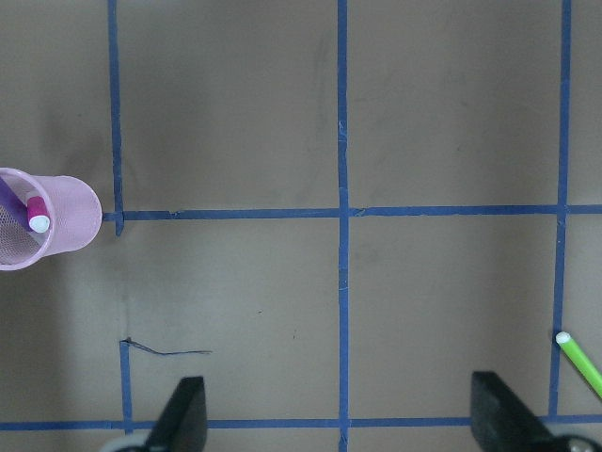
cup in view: YES.
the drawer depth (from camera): Not visible.
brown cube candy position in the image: Not in this picture.
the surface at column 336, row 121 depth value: 0.469m.
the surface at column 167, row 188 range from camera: 0.477m.
